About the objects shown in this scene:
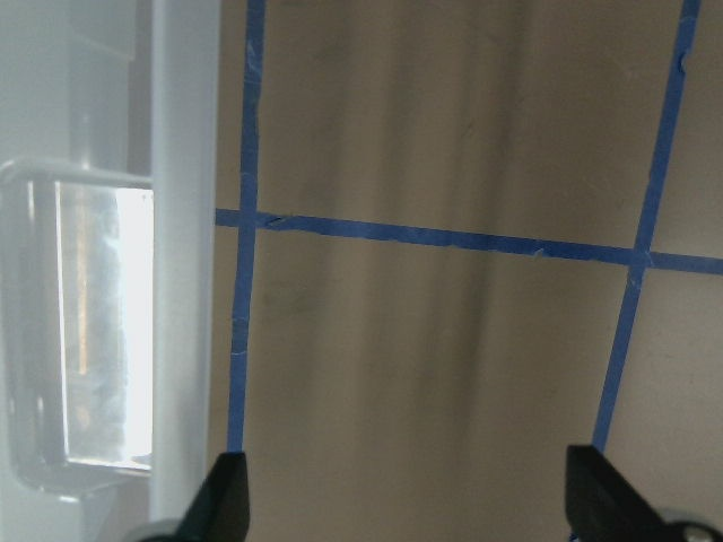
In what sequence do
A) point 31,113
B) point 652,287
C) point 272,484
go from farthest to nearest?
point 272,484
point 652,287
point 31,113

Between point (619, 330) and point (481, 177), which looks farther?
point (619, 330)

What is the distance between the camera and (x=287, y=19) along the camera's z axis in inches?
11.26

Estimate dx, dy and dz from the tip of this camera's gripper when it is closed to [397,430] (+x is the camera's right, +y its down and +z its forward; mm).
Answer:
(10, 46, 182)

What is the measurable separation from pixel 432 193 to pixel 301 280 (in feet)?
0.308

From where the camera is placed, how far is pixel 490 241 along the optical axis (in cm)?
31.5

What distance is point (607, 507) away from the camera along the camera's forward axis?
0.119 metres

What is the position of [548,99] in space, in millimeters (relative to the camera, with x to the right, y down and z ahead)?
(105, -97, 298)

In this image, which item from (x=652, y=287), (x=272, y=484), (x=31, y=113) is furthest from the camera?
(x=272, y=484)

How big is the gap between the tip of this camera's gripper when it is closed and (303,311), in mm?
173

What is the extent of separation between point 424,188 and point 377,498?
208 mm

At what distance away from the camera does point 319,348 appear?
32.8cm

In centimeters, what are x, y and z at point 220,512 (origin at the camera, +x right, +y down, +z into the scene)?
(-3.3, 5.5, 12.0)

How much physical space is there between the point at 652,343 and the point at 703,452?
0.090 meters

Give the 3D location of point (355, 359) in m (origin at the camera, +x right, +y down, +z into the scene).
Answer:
(-0.005, 0.056, 0.331)

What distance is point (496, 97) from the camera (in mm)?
297

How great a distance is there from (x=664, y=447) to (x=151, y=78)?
0.392m

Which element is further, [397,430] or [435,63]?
[397,430]

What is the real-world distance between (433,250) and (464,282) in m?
0.029

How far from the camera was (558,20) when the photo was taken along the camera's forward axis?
289 mm

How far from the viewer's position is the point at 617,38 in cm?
29.1

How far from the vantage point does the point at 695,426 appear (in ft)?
1.133

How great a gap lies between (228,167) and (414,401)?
18.4cm

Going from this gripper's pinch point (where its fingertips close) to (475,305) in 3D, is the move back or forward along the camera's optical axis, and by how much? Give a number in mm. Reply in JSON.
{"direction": "forward", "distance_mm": 164}

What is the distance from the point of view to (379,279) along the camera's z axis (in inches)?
12.57

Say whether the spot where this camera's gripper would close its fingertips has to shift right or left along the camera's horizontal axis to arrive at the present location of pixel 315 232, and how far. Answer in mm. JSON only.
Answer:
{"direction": "left", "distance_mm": 40}

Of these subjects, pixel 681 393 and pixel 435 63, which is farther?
pixel 681 393
